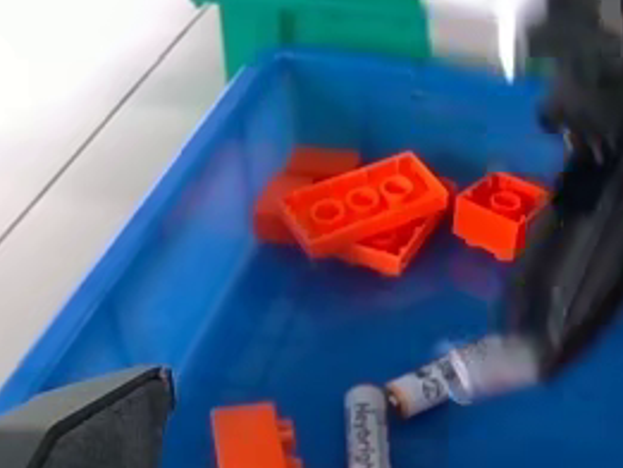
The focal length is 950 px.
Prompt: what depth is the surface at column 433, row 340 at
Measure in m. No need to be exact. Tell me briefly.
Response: Roughly 0.33 m.

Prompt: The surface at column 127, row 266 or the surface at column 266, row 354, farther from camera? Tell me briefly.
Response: Farther: the surface at column 266, row 354

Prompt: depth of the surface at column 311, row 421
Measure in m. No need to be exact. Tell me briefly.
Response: I'd estimate 0.30 m.

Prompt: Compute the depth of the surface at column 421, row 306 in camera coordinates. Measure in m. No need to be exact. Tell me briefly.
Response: About 0.35 m.

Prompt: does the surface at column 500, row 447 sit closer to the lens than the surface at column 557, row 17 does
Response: no

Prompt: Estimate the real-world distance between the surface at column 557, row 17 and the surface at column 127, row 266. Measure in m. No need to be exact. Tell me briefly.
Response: Best guess: 0.14 m.

